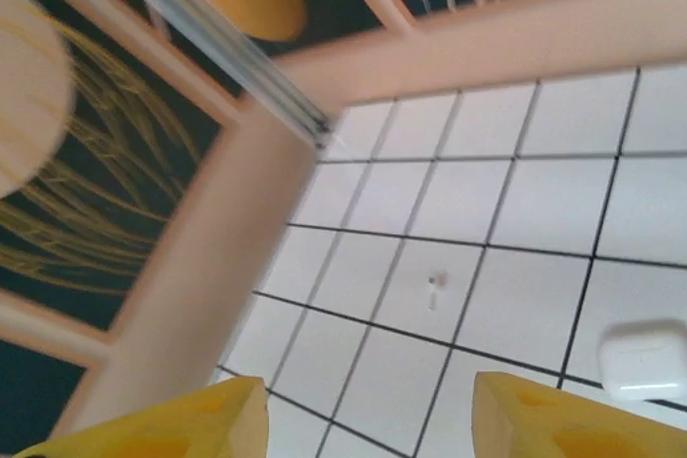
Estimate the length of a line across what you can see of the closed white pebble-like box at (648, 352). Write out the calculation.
Actual size ≈ 5.7 cm
Edges: (647, 320), (651, 399)
Size in pixels = sqrt((651 - 647)^2 + (399 - 320)^2) = 79 px
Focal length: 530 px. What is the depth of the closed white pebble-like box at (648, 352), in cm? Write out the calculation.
Distance from the camera = focal length * actual size / size in pixels = 530 * 5.7 / 79 = 38.2 cm
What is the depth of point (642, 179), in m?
0.436
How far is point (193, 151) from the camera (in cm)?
70.5
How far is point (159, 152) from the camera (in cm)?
67.1
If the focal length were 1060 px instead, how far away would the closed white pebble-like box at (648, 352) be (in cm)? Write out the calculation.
Distance from the camera = focal length * actual size / size in pixels = 1060 * 5.7 / 79 = 76.5 cm
